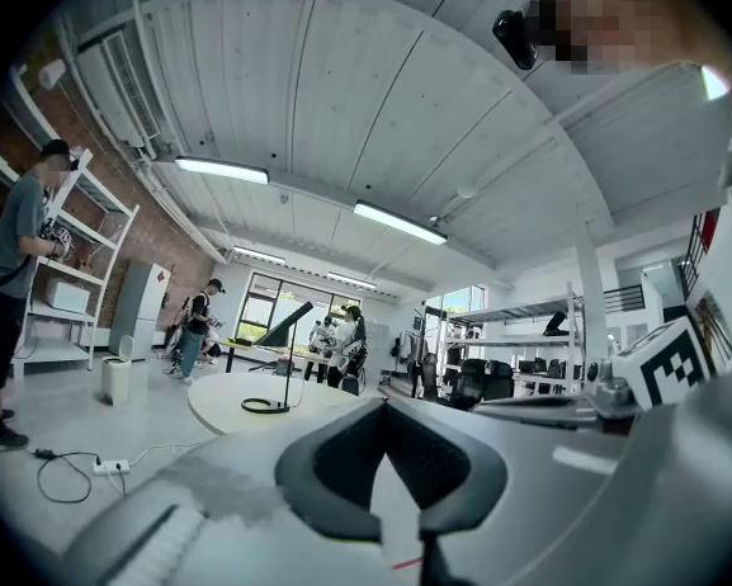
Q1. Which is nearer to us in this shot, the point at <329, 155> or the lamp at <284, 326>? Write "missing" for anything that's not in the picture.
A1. lamp at <284, 326>

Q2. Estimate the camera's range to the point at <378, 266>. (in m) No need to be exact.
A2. 3.7

